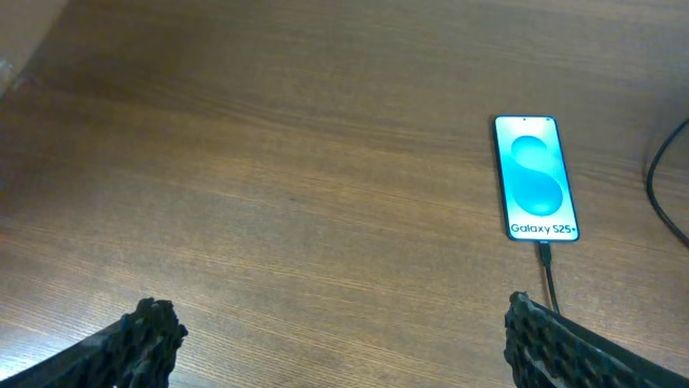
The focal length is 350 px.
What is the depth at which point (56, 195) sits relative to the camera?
0.414 metres

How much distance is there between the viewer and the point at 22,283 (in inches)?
14.81

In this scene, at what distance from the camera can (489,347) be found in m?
0.342

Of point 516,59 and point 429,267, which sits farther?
point 516,59

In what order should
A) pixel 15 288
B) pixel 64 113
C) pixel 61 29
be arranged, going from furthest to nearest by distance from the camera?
pixel 61 29, pixel 64 113, pixel 15 288

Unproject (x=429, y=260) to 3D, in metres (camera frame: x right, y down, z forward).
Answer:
(0.089, 0.070, 0.375)

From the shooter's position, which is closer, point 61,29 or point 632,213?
point 632,213

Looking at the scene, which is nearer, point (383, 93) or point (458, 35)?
point (383, 93)

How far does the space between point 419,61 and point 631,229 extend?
0.320 m

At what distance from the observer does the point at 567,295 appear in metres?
0.358

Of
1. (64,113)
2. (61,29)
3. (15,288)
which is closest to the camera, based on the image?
(15,288)

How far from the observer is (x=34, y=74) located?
48.1 centimetres

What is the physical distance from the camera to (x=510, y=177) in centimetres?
40.3

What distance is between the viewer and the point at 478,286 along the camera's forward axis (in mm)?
364

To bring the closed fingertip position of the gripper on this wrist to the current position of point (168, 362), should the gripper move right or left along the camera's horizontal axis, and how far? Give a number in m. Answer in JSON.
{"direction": "left", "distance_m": 0.046}

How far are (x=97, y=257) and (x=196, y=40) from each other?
1.044 feet

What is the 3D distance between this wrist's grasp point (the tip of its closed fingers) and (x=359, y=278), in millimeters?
280

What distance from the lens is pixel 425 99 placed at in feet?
1.483

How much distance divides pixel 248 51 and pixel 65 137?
0.856 ft

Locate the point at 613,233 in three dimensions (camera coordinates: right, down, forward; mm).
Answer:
(294, 42, 380)

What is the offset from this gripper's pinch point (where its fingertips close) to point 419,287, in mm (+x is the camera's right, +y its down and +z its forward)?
(78, 63, 270)

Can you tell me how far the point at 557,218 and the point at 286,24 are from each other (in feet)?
1.435

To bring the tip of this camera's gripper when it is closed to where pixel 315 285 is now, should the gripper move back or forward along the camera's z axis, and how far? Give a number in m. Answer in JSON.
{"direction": "forward", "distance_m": 0.273}

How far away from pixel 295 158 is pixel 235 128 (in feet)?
0.296

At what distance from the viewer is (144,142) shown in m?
0.437

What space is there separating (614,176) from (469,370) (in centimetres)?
28.1

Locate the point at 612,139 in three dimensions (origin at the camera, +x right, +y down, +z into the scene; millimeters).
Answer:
(326, -67, 423)
